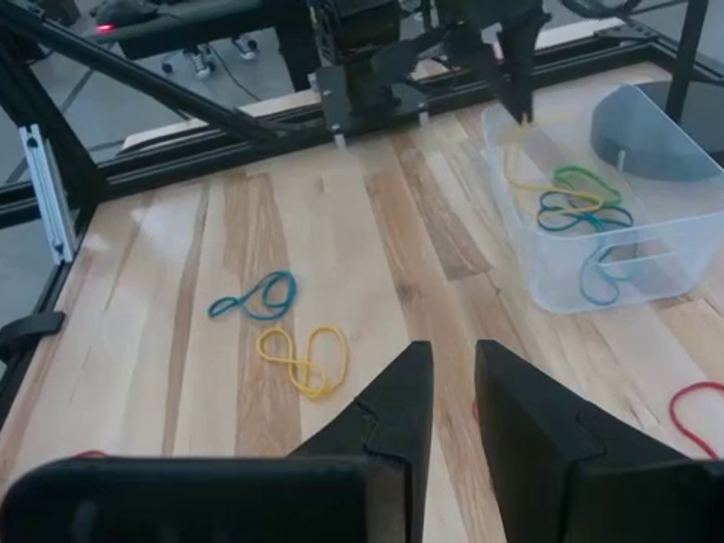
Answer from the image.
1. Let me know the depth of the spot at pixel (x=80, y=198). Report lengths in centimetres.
61.0 centimetres.
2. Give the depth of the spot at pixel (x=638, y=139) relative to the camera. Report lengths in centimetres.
43.8 centimetres.
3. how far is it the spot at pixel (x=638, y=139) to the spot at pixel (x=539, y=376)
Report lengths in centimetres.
44.5 centimetres.
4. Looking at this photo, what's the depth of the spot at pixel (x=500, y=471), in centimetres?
8.6 centimetres.
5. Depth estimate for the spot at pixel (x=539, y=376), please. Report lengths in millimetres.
84 millimetres.
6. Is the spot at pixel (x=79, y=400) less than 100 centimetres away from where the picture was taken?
Yes.
